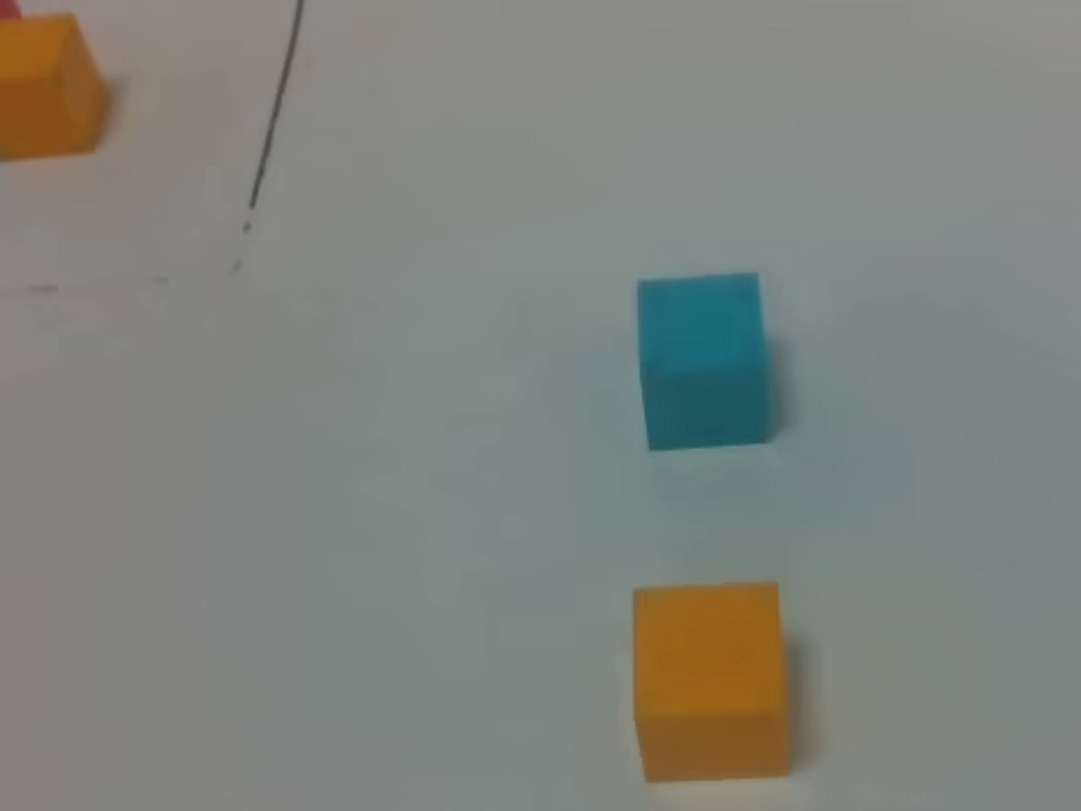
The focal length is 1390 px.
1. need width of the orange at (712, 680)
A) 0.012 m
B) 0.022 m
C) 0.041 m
C
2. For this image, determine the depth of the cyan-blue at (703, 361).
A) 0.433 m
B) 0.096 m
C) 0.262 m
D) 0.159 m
A
